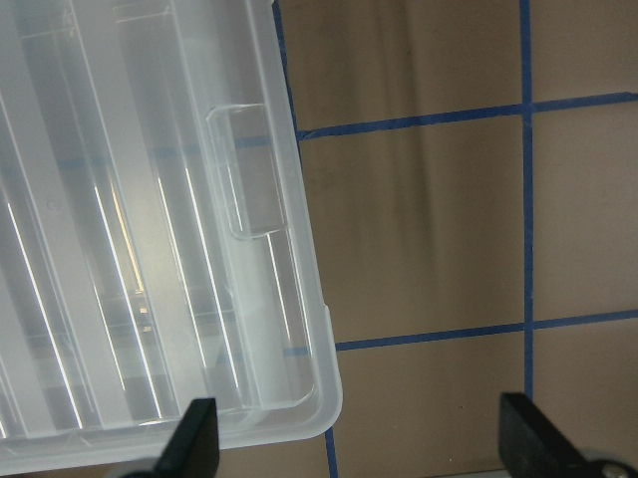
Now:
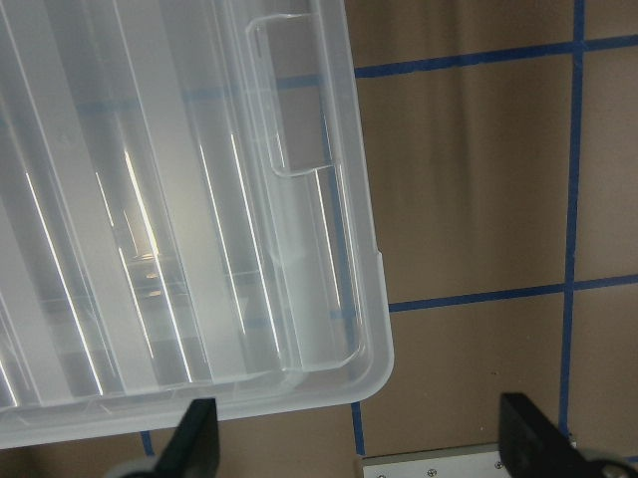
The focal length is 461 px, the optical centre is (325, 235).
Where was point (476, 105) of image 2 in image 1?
[435, 159]
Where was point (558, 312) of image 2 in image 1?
[519, 350]
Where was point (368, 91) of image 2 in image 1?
[335, 147]
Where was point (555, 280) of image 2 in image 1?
[515, 319]
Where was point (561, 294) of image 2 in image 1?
[522, 333]
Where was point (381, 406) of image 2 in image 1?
[353, 439]
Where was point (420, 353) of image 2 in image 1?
[389, 387]
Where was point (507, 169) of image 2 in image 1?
[466, 217]
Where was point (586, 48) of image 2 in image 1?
[534, 109]
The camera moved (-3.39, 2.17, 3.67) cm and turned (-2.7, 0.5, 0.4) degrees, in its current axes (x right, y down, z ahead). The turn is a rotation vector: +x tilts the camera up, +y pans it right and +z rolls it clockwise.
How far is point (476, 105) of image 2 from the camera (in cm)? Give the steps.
Same point in image 1: (435, 159)
Lens distortion: small
Without the rotation = (435, 159) rotated by (2.7, -0.5, -0.4) degrees = (431, 136)
Disparity in x = 431 − 476 = -45 px
Pixels from centre = 431 − 325 = 106 px
Depth = (focal length × move right − pixels from centre × move ahead) ÷ disparity = (461 × (-3.39) − 106 × 3.67) ÷ (-45) = (-1562.79 − 389.02) ÷ (-45) = -1951.81 ÷ (-45) = 43.4 cm
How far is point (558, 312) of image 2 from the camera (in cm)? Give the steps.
Same point in image 1: (519, 350)
Lens distortion: small
Without the rotation = (519, 350) rotated by (2.7, -0.5, -0.4) degrees = (513, 325)
Disparity in x = 513 − 558 = -45 px
Pixels from centre = 513 − 325 = 188 px
Depth = (focal length × move right − pixels from centre × move ahead) ÷ disparity = (461 × (-3.39) − 188 × 3.67) ÷ (-45) = (-1562.79 − 689.96) ÷ (-45) = -2252.75 ÷ (-45) = 50.1 cm
